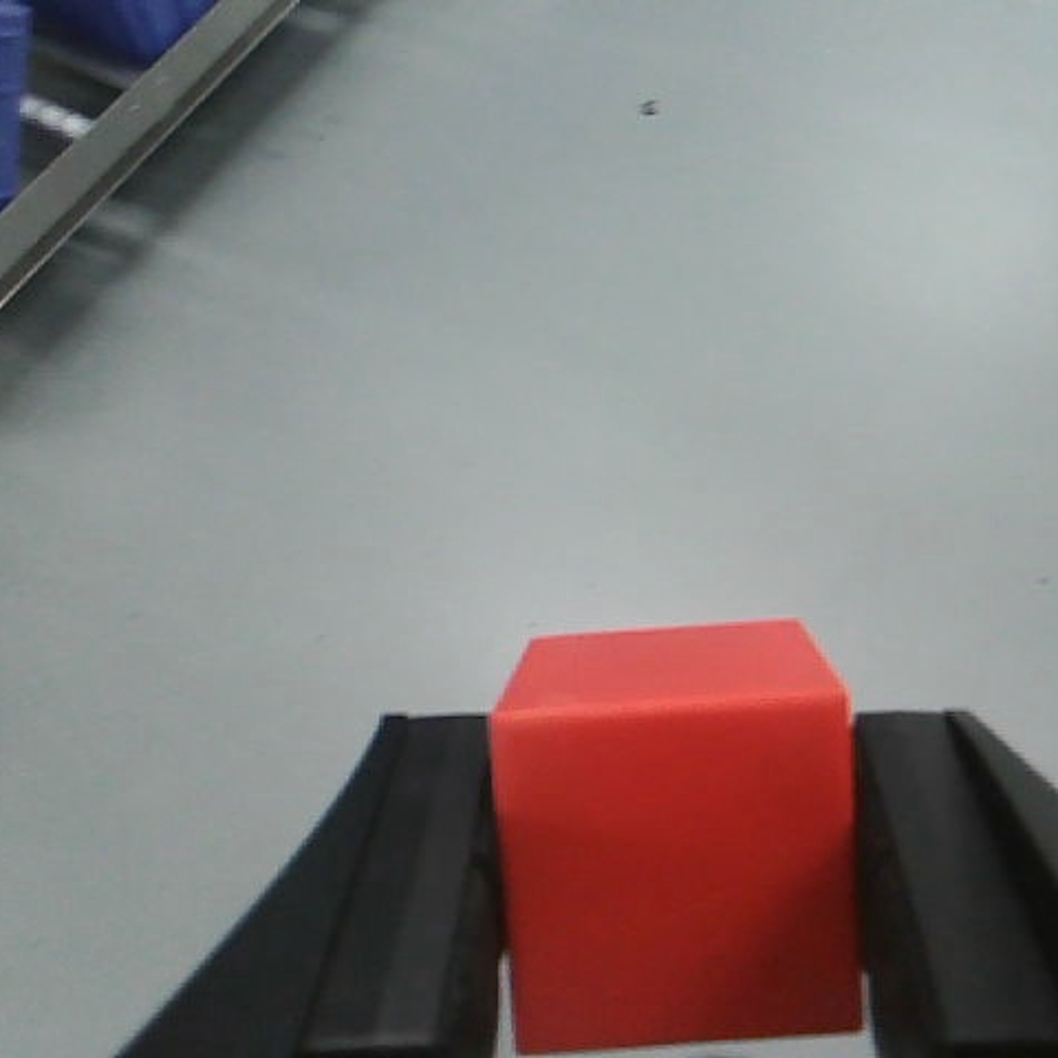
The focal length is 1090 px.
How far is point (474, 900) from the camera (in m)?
0.09
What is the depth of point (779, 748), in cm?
9.7
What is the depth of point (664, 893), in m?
0.10
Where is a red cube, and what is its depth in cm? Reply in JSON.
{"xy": [675, 761], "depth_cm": 9.8}
